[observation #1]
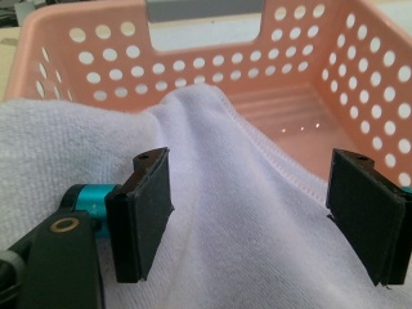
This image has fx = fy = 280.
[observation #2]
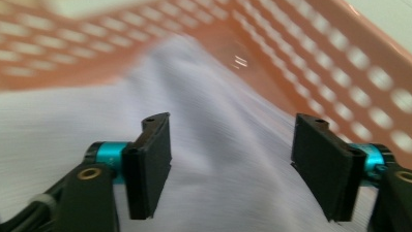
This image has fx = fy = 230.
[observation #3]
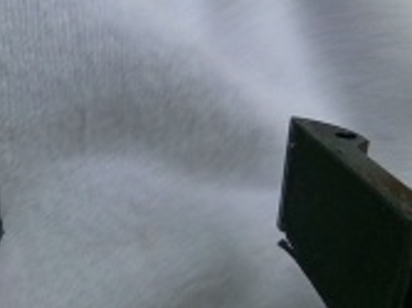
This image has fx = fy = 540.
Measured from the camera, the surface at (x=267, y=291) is 16cm away.
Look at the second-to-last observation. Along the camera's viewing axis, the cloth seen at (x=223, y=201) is 16cm out.
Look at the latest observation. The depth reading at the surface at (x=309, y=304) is 16cm.
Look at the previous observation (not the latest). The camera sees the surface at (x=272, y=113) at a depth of 20cm.
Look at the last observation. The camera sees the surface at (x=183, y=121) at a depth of 17cm.
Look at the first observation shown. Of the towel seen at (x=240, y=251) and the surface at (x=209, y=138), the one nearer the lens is the towel seen at (x=240, y=251).
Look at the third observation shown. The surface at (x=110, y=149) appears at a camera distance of 16cm.
